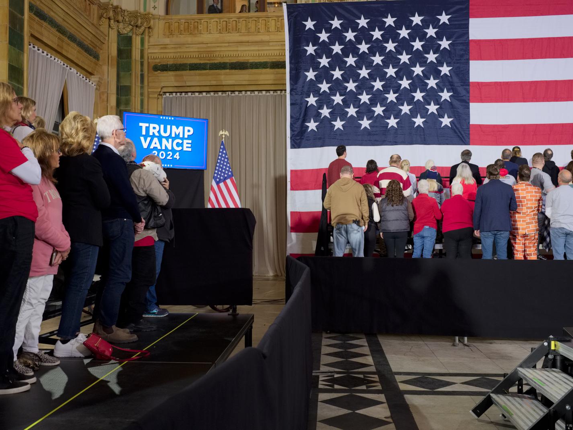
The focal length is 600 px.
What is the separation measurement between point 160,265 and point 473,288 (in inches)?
124

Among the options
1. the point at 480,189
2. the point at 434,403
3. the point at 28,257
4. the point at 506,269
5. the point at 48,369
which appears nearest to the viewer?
the point at 28,257

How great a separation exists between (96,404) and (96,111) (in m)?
10.6

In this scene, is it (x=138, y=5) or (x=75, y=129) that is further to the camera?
(x=138, y=5)

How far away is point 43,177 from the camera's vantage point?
3.31 m

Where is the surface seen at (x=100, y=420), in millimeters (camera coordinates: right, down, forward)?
(-789, 870, 2509)

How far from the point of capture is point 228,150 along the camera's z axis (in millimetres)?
13831

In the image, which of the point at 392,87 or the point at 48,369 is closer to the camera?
the point at 48,369

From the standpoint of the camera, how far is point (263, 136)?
1378cm

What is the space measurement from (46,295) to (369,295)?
3676 millimetres

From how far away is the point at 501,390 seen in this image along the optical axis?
3.86 m

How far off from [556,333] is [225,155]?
201 inches

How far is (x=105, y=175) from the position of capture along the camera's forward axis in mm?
3868

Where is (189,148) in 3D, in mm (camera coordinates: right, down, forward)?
(-1449, -999, 8891)

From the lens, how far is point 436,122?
10.1 metres

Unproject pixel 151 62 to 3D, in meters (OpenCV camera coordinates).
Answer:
(-3.01, -3.41, 13.24)

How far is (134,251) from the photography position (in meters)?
4.42

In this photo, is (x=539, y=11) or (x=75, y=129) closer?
(x=75, y=129)

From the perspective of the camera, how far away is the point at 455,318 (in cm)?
604

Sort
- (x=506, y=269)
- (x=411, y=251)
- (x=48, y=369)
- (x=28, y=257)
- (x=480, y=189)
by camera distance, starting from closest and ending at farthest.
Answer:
(x=28, y=257), (x=48, y=369), (x=506, y=269), (x=480, y=189), (x=411, y=251)

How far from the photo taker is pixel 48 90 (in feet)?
33.6

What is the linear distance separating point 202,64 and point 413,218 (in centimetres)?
711

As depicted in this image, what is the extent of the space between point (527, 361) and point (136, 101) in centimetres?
1088
